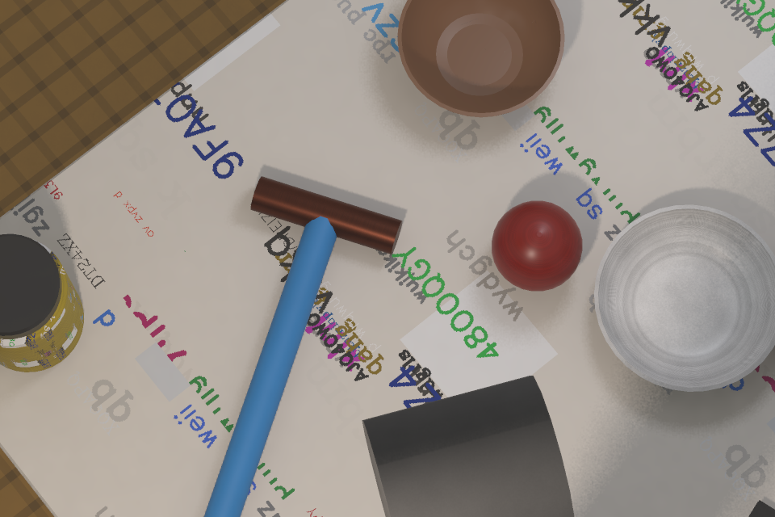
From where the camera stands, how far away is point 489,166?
1.86 m

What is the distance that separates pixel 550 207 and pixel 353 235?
0.15m

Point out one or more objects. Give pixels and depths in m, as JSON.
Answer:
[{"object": "hammer", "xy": [290, 320], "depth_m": 1.808}, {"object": "ball", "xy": [537, 245], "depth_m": 1.778}]

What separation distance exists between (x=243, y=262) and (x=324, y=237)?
6.7cm

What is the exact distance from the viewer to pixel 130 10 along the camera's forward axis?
2.65 metres

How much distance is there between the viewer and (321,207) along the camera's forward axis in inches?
71.94

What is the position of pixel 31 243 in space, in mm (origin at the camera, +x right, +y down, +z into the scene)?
(-248, -10, 1728)

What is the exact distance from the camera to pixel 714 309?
182.9cm

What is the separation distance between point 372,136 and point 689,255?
0.831 feet

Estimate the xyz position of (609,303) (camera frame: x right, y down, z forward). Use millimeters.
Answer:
(163, 33, 1819)

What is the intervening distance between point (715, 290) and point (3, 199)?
1006 mm

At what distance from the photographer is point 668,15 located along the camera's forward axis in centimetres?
189.0

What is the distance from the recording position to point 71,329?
178.5 cm

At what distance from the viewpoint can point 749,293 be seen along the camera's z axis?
71.97 inches

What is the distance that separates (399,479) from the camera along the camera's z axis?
116.4 centimetres
